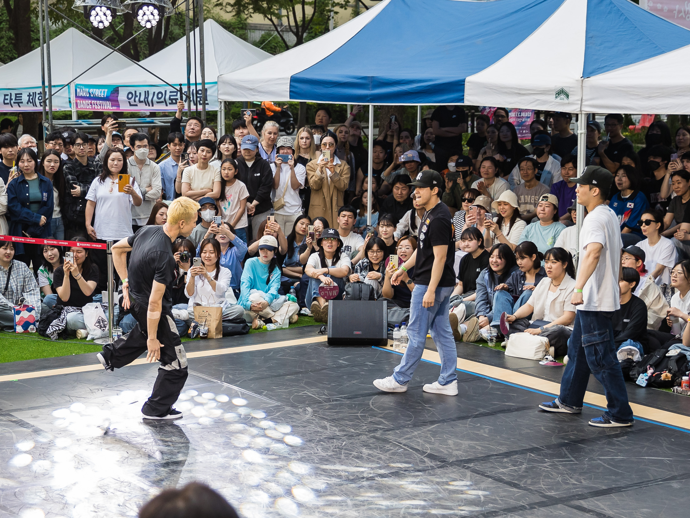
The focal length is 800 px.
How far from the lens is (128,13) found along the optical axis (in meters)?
23.7

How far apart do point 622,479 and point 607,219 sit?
1817 mm

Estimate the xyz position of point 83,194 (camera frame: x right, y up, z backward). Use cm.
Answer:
(-320, 78, -986)

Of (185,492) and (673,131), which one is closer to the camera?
(185,492)

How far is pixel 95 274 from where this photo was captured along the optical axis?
29.6 feet

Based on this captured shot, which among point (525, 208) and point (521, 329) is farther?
point (525, 208)

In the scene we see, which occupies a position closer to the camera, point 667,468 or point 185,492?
point 185,492

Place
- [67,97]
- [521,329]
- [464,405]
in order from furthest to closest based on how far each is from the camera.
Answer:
1. [67,97]
2. [521,329]
3. [464,405]

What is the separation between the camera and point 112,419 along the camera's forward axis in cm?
597

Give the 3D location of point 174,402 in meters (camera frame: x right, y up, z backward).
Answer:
(-1.28, -1.08, -6.07)

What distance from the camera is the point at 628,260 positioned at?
25.9ft

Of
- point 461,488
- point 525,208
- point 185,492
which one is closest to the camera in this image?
point 185,492

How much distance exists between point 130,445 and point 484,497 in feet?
7.85

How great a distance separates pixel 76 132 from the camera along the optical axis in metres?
10.8

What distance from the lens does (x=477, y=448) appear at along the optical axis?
5.45m

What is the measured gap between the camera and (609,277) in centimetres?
570

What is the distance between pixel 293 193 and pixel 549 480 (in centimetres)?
655

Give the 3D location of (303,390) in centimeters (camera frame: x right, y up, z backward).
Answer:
(-36, -112, -682)

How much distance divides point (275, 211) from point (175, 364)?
16.7 ft

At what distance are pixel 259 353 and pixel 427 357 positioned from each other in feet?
5.57

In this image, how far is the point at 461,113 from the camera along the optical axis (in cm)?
1284

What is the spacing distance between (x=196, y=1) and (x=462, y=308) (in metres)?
10.8

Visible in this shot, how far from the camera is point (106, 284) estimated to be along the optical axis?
921 centimetres
